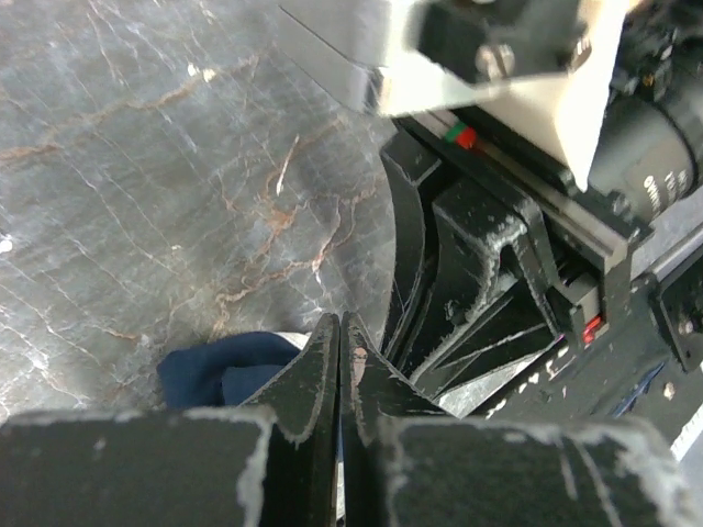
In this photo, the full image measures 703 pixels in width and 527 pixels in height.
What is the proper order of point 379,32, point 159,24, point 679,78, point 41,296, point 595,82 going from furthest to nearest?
point 159,24
point 41,296
point 679,78
point 595,82
point 379,32

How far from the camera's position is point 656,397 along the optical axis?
0.348 metres

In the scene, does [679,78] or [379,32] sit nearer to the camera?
[379,32]

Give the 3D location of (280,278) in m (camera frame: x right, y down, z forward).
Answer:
(-0.033, 0.007, 0.218)

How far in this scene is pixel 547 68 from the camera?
0.088m

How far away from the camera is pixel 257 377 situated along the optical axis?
0.181m

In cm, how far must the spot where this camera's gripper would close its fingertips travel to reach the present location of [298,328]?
6.7

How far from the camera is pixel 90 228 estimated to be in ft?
0.594

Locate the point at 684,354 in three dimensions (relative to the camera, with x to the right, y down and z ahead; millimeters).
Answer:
(259, 70, 368)

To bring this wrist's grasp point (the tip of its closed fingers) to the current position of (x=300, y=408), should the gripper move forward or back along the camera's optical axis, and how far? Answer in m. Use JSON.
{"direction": "back", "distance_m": 0.070}

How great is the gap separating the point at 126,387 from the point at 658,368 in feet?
1.190

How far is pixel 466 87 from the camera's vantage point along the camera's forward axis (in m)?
0.086

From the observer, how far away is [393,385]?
89 millimetres

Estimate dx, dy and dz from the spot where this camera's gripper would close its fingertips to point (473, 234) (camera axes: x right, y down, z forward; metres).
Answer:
(0.033, -0.026, -0.032)

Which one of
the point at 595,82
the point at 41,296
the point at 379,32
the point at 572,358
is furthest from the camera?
the point at 572,358

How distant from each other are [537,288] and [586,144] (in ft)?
0.157

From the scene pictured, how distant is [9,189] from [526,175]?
176 millimetres

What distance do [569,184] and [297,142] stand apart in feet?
0.487

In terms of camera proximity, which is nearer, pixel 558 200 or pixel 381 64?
pixel 381 64

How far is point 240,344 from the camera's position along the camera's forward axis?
0.618 feet

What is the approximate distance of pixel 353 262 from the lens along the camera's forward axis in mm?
239

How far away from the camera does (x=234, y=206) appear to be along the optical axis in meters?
0.212

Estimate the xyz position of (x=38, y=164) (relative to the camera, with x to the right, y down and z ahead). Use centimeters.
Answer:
(-11.7, -3.7, 17.6)

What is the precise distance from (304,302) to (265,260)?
2.7cm

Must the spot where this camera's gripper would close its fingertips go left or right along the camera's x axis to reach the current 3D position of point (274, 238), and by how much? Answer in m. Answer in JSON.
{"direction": "left", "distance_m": 0.032}

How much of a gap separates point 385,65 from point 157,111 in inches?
6.12

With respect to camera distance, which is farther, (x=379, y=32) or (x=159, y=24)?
(x=159, y=24)
